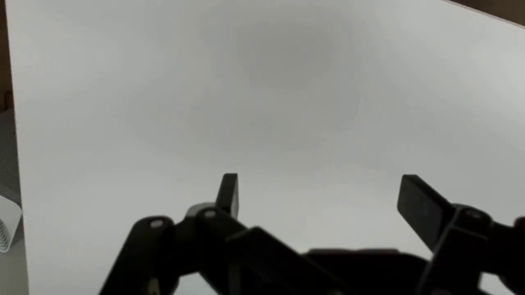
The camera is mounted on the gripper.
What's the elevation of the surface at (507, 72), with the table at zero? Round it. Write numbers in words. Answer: Zero centimetres
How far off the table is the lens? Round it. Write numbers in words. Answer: Thirty-nine centimetres
